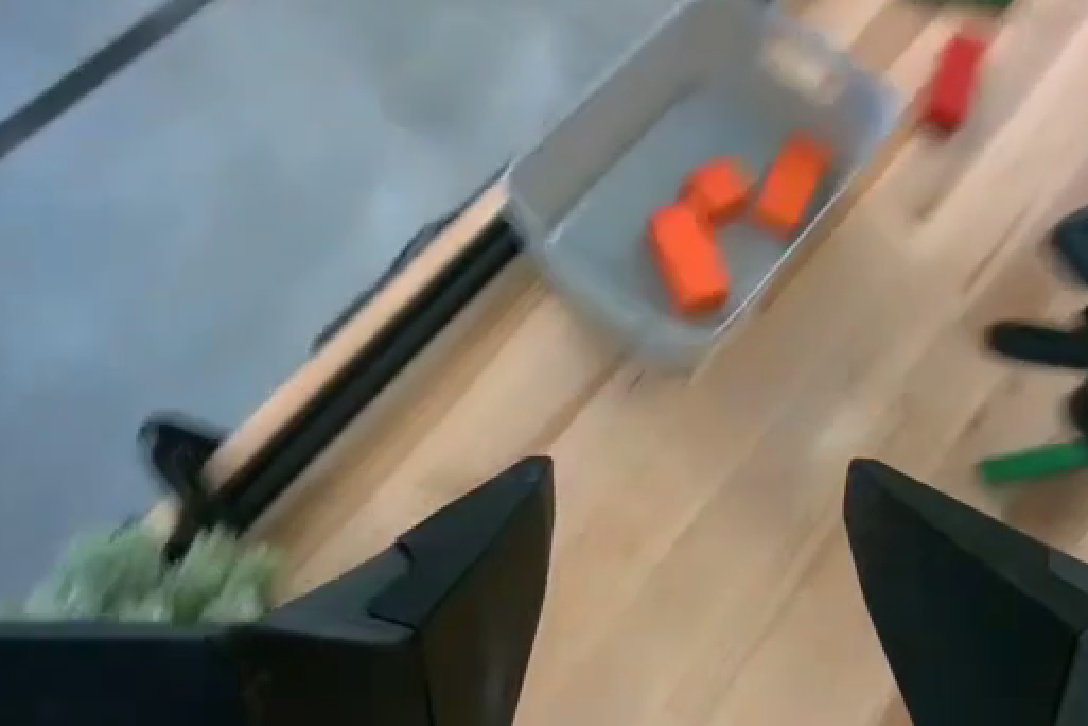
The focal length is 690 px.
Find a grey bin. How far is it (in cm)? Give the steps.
Position in the image: (732, 79)
Edge pixels: (607, 74), (789, 257)
Size in the image = √((789 - 607)² + (257 - 74)²) = 258 px
Real size ≈ 15.4 cm
Distance from the camera = focal length · real size / size in the image = 690 · 15.4 / 258 = 41.2 cm
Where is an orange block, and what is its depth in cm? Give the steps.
Position in the image: (690, 257)
Edge pixels: (668, 206), (710, 311)
Size in the image = √((710 - 668)² + (311 - 206)²) = 113 px
Real size ≈ 6.6 cm
Distance from the camera = focal length · real size / size in the image = 690 · 6.6 / 113 = 40.3 cm
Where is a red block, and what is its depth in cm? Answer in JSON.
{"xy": [957, 66], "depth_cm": 46.9}
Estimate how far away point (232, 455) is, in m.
0.371
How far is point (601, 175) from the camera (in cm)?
43.1
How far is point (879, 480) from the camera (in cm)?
9.6
